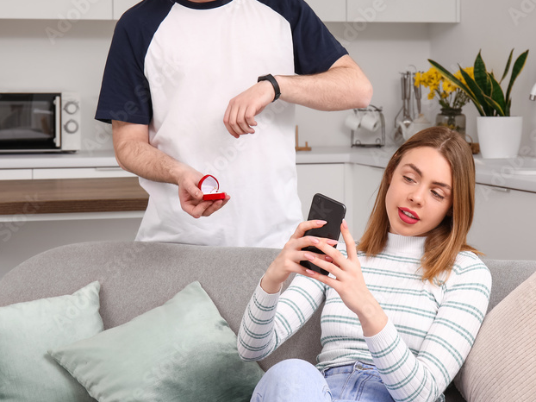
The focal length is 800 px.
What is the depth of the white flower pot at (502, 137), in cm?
339.1
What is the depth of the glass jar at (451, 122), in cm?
393.2
